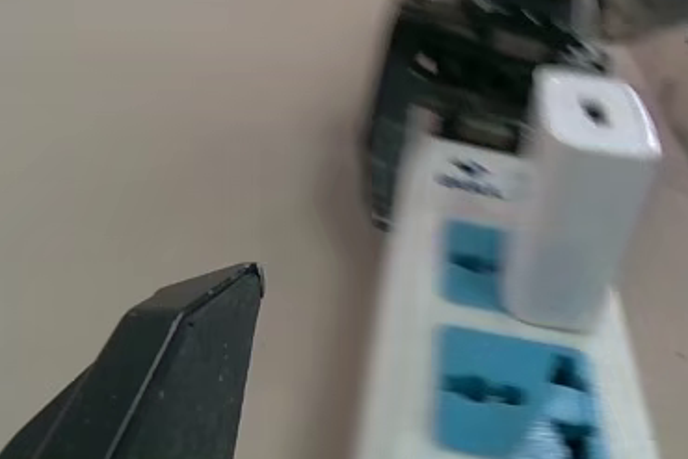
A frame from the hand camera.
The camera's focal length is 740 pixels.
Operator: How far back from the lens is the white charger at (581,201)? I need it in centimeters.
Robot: It's 14.0 centimeters away.
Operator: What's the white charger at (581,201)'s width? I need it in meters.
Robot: Probably around 0.023 meters.
